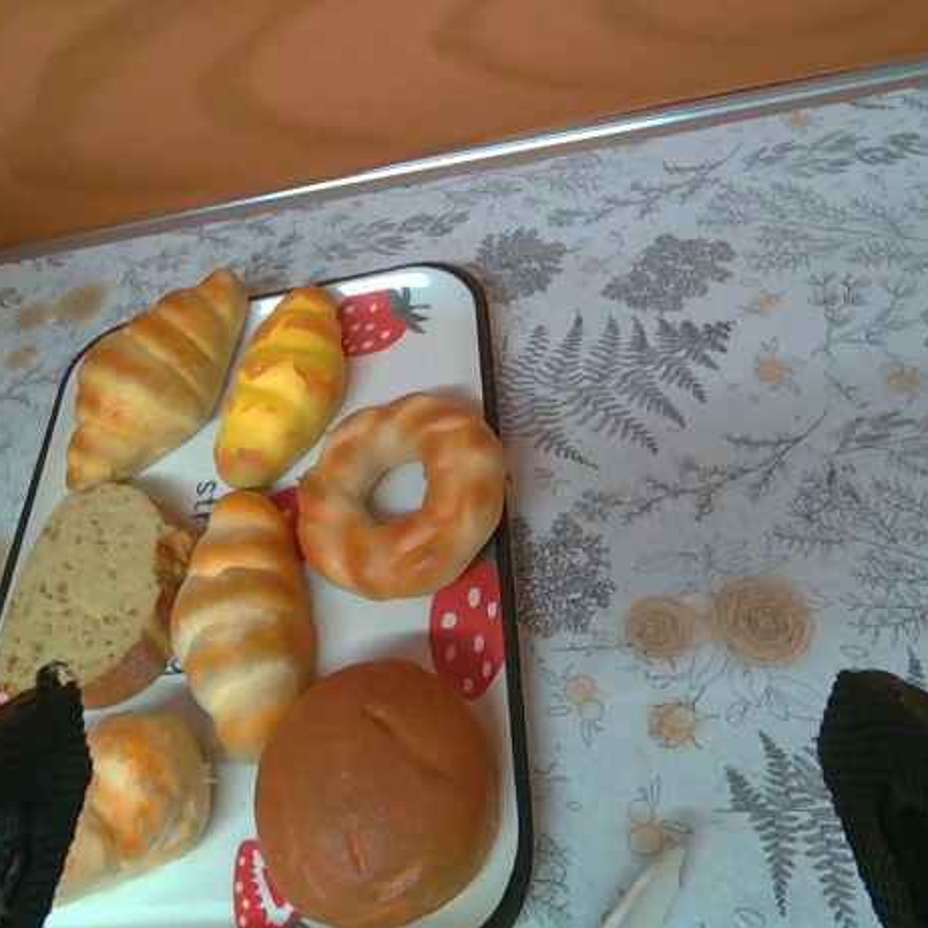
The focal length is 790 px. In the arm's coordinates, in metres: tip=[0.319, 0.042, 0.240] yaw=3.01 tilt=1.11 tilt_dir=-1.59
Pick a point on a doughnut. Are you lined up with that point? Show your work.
Doughnut: pixel (418, 553)
Going straight down, the gripper lands at: (604, 914)
Error right in the image ≈ -0.060 m
Error up in the image ≈ 0.135 m
Image right, in the arm's axes = (cos(yaw), sin(yaw)) = (cos(3.01), sin(3.01)) = (-0.991, 0.131)
Image up, in the arm's axes = (-sin(yaw), cos(yaw)) = (-0.131, -0.991)
Move = error right · image right + error up · image up = -0.060 · (-0.991, 0.131) + 0.135 · (-0.131, -0.991) = (0.042, -0.142) m
New position = tip + move = (0.319, 0.042) + (0.042, -0.142) = (0.361, -0.100) m
Length of the move = √(0.042² + (-0.142)²) = 0.148 m
Lined up (within 0.02 m)? 0.148 ≥ 0.02, so no
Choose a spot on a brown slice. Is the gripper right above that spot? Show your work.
Brown slice: pixel (101, 579)
Going straight down, the gripper lands at: (604, 914)
Error right in the image ≈ -0.221 m
Error up in the image ≈ 0.145 m
Image right, in the arm's axes = (cos(yaw), sin(yaw)) = (cos(3.01), sin(3.01)) = (-0.991, 0.131)
Image up, in the arm's axes = (-sin(yaw), cos(yaw)) = (-0.131, -0.991)
Move = error right · image right + error up · image up = -0.221 · (-0.991, 0.131) + 0.145 · (-0.131, -0.991) = (0.200, -0.173) m
New position = tip + move = (0.319, 0.042) + (0.200, -0.173) = (0.519, -0.131) m
Length of the move = √(0.200² + (-0.173)²) = 0.264 m
Lined up (within 0.02 m)? 0.264 ≥ 0.02, so no
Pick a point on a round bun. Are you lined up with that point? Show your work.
Round bun: pixel (378, 788)
Going straight down, the gripper lands at: (604, 914)
Error right in the image ≈ -0.068 m
Error up in the image ≈ 0.035 m
Image right, in the arm's axes = (cos(yaw), sin(yaw)) = (cos(3.01), sin(3.01)) = (-0.991, 0.131)
Image up, in the arm's axes = (-sin(yaw), cos(yaw)) = (-0.131, -0.991)
Move = error right · image right + error up · image up = -0.068 · (-0.991, 0.131) + 0.035 · (-0.131, -0.991) = (0.063, -0.044) m
New position = tip + move = (0.319, 0.042) + (0.063, -0.044) = (0.382, -0.002) m
Length of the move = √(0.063² + (-0.044)²) = 0.077 m
Lined up (within 0.02 m)? 0.077 ≥ 0.02, so no
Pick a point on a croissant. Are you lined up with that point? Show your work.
Croissant: pixel (153, 378)
Going straight down, the gripper lands at: (604, 914)
Error right in the image ≈ -0.201 m
Error up in the image ≈ 0.248 m
Image right, in the arm's axes = (cos(yaw), sin(yaw)) = (cos(3.01), sin(3.01)) = (-0.991, 0.131)
Image up, in the arm's axes = (-sin(yaw), cos(yaw)) = (-0.131, -0.991)
Move = error right · image right + error up · image up = -0.201 · (-0.991, 0.131) + 0.248 · (-0.131, -0.991) = (0.167, -0.272) m
New position = tip + move = (0.319, 0.042) + (0.167, -0.272) = (0.486, -0.230) m
Length of the move = √(0.167² + (-0.272)²) = 0.319 m
Lined up (within 0.02 m)? 0.319 ≥ 0.02, so no
